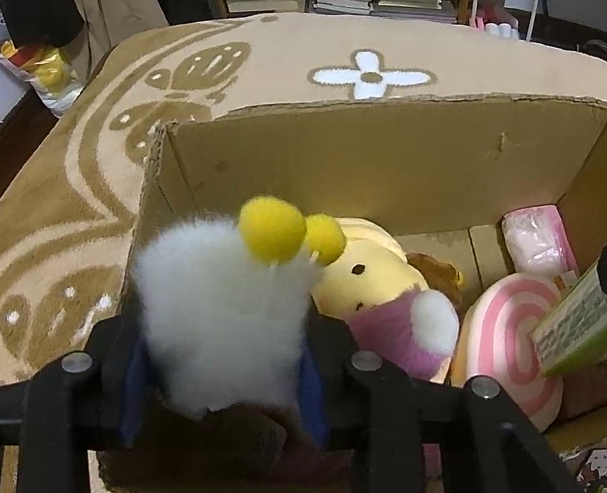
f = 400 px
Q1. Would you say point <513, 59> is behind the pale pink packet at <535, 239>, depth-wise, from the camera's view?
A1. Yes.

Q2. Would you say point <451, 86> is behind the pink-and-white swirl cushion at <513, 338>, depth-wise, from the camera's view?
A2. Yes.

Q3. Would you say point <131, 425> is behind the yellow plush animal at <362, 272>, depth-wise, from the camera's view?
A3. No.

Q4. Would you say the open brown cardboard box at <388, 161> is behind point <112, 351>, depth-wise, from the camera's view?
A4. Yes.

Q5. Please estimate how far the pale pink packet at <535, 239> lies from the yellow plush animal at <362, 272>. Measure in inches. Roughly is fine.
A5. 5 inches.

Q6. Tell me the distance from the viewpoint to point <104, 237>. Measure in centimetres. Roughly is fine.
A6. 28 centimetres.

